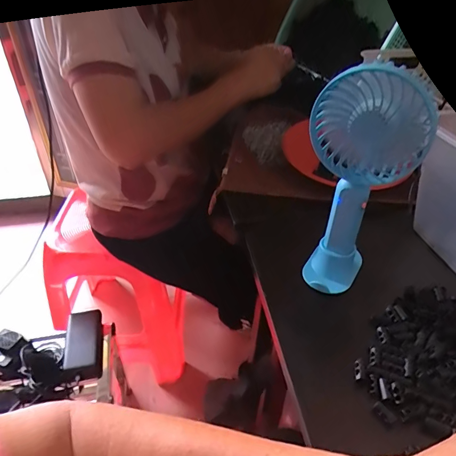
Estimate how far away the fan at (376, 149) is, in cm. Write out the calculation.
Opposite edges: (420, 79), (304, 281)
Actual size ≈ 22.0 cm
Size in pixels = √((420 - 304)² + (281 - 79)²) = 233 px
Focal length ≈ 390 px
Distance from the camera = focal length × actual size / size in pixels = 390 × 22.0 / 233 = 36.8 cm
